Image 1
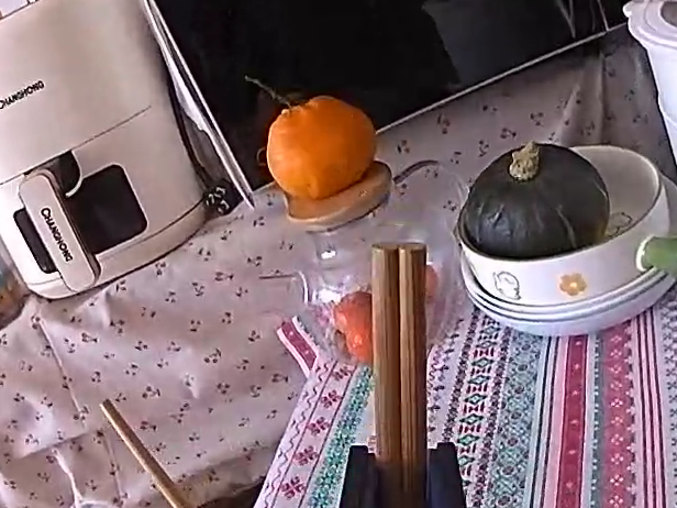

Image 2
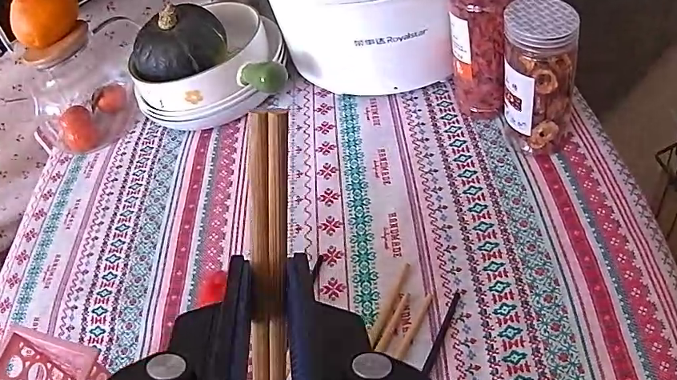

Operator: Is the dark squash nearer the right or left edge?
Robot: left
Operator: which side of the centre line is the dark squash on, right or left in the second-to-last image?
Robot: right
